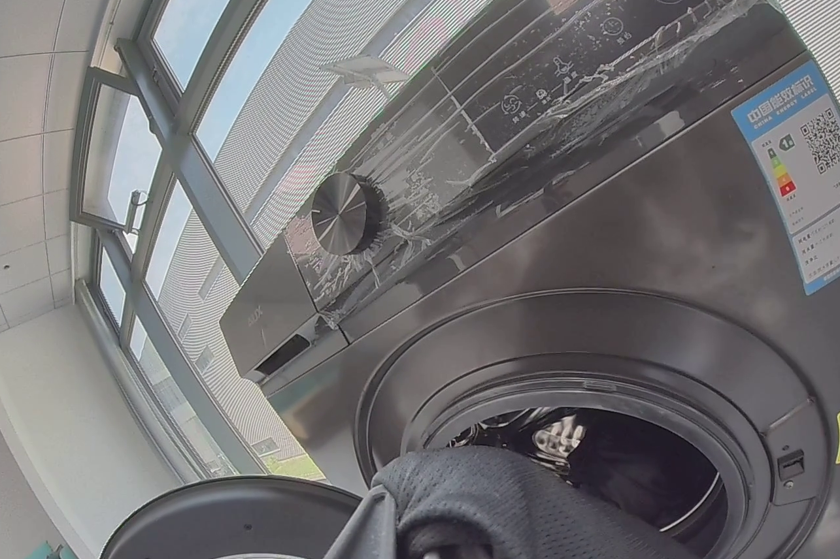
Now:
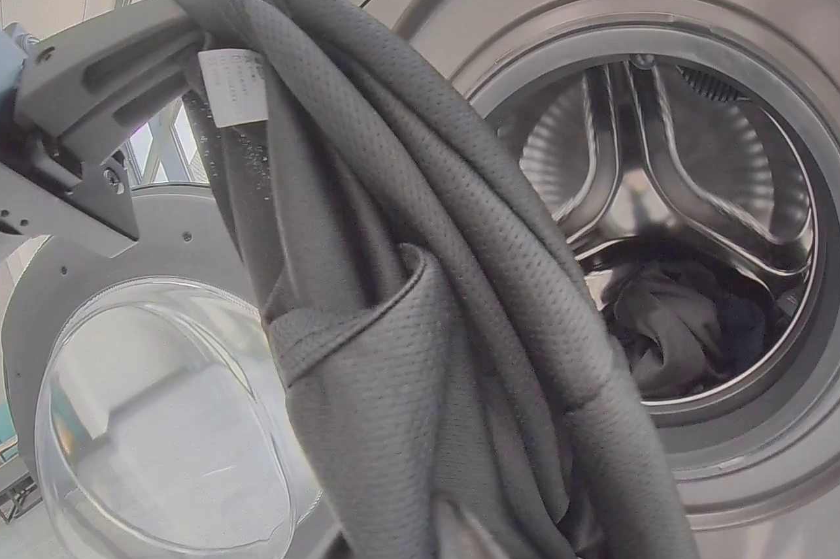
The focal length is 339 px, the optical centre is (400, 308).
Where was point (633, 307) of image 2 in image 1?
[594, 474]
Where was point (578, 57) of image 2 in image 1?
[515, 408]
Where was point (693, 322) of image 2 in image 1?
[642, 479]
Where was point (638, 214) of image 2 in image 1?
hidden
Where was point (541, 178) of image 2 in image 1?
hidden
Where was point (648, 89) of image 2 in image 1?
hidden
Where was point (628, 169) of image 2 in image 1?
hidden
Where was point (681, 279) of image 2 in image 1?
[629, 441]
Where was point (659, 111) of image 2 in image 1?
hidden
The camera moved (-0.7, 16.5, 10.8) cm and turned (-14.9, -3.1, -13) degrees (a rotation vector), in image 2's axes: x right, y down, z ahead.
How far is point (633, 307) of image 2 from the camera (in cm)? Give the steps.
In image 1: (594, 474)
Lens distortion: too large to triangulate
Depth by eye: about 29.8 cm
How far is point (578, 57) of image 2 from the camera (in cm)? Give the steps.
In image 1: (515, 408)
Lens distortion: too large to triangulate
Depth by eye: about 14.2 cm
